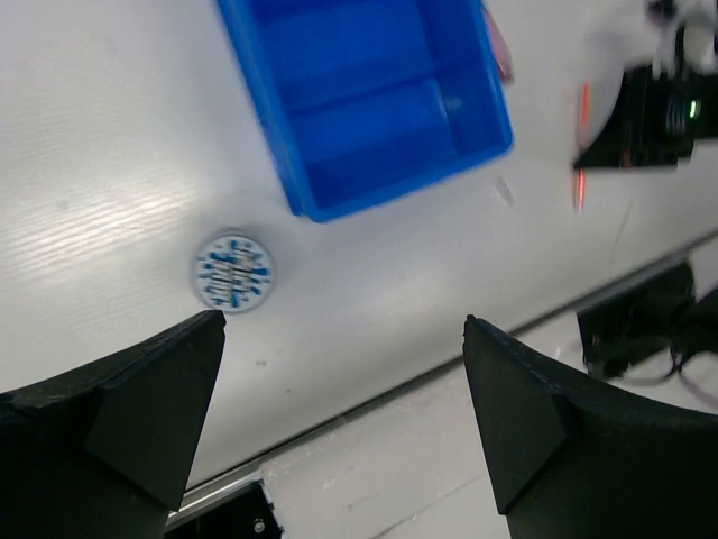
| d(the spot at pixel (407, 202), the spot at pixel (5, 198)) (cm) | 34 |
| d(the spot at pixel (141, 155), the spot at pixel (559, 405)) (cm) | 38 |
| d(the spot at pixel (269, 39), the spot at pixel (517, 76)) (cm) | 27 |
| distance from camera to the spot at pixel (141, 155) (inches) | 14 |
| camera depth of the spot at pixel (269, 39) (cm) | 38 |
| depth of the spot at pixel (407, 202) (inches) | 18 |
